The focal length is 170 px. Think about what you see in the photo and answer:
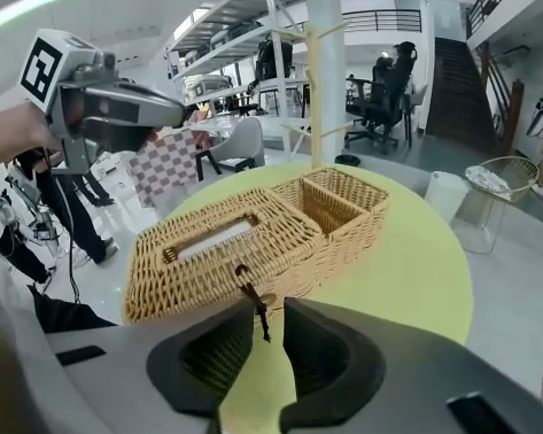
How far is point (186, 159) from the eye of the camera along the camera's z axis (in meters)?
1.501

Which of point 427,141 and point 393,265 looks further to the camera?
point 427,141

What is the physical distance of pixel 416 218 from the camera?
28.9cm

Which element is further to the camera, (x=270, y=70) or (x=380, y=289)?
(x=270, y=70)

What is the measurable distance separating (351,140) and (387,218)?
1887 millimetres

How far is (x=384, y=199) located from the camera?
210 millimetres

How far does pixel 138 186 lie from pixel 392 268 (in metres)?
1.717

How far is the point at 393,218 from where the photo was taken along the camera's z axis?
0.983ft

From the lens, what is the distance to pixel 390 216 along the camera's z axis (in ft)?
1.003

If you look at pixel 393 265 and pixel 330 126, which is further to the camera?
pixel 330 126

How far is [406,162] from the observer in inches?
55.87

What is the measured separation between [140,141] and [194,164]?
1577mm

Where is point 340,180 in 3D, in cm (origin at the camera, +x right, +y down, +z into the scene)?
(11.5, -6.0, 27.5)

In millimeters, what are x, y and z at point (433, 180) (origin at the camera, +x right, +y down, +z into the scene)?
(1209, -266, 1007)

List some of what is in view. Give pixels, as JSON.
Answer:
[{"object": "slotted lid", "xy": [207, 247]}, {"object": "dark cord clasp", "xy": [248, 293]}]

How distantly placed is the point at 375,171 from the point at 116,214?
10.772ft

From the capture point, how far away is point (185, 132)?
139.1cm

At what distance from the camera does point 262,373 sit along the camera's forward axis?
160 millimetres
